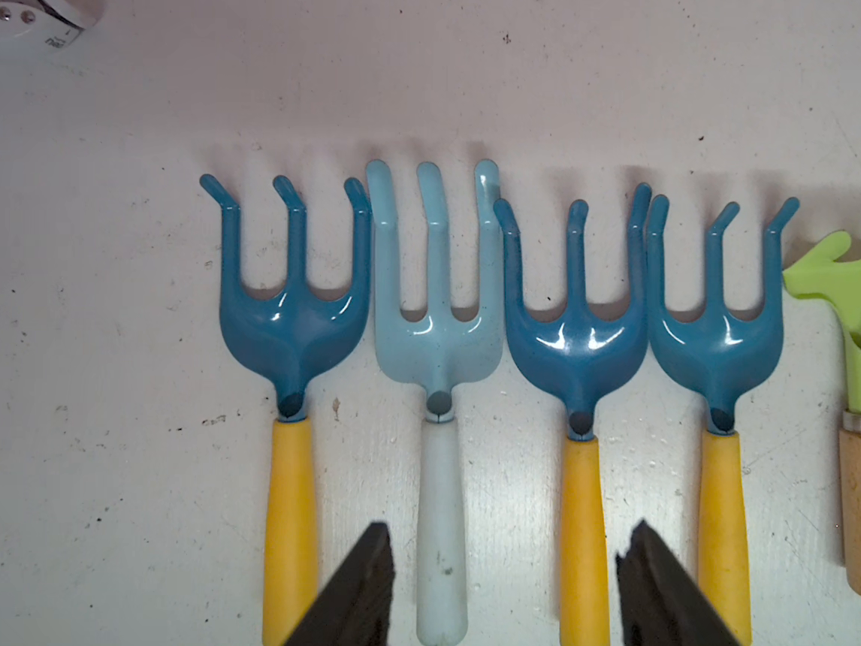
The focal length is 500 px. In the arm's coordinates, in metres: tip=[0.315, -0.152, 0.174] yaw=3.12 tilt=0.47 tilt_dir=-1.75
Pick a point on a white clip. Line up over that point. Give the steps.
White clip: pixel (40, 24)
Where the gripper would land: (480, 377)
Error right in the picture ≈ -0.192 m
Error up in the picture ≈ 0.150 m
Picture right, in the arm's axes = (cos(yaw), sin(yaw)) = (cos(3.12), sin(3.12)) = (-1.000, 0.022)
Picture up, in the arm's axes = (-sin(yaw), cos(yaw)) = (-0.022, -1.000)
Move = error right × picture right + error up × picture up = -0.192 × (-1.000, 0.022) + 0.150 × (-0.022, -1.000) = (0.189, -0.154) m
Goal = tip + move = (0.315, -0.152) + (0.189, -0.154) = (0.504, -0.306) m
Length of the move = √(0.189² + (-0.154)²) = 0.244 m
Lined up already (within 0.02 m)? 0.244 ≥ 0.02, so no
